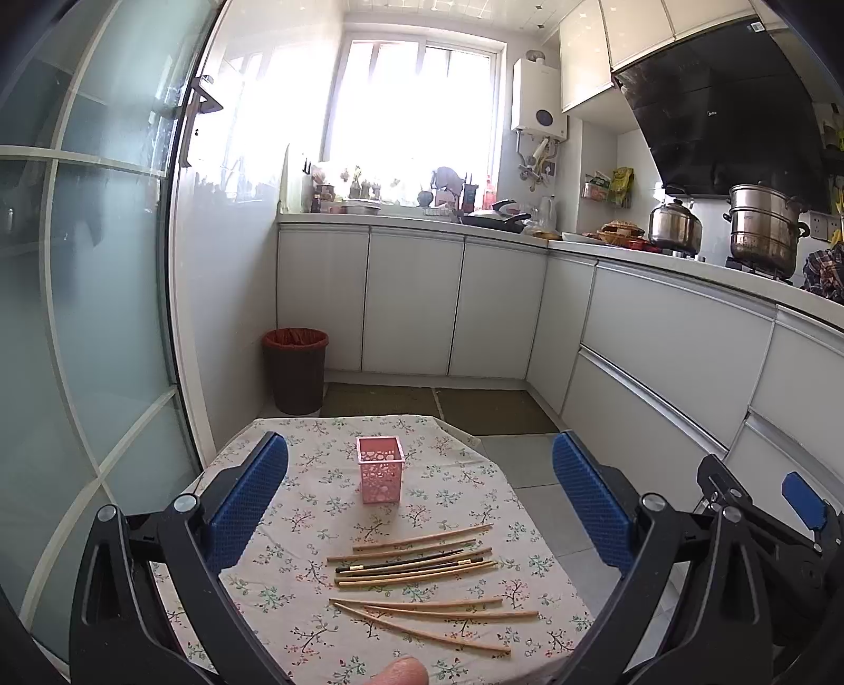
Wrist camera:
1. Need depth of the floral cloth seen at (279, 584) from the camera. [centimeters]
Looks like 33.5 centimeters.
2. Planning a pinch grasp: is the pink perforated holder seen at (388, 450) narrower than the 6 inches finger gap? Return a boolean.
True
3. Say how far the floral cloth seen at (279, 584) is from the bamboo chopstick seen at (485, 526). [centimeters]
Somewhere around 35.2 centimeters.
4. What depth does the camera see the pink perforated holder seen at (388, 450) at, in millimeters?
Approximately 580 millimeters.
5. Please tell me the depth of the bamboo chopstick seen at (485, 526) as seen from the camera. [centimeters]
The depth is 49.8 centimeters.
